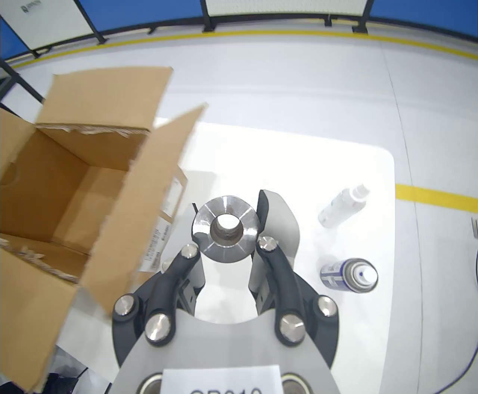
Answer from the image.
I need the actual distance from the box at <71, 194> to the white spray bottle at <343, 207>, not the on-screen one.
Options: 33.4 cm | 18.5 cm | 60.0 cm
60.0 cm
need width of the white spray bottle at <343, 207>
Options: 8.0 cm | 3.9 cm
3.9 cm
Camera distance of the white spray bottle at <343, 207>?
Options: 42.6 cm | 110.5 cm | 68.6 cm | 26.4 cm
26.4 cm
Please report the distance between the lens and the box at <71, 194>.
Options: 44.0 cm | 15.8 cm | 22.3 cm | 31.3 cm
44.0 cm
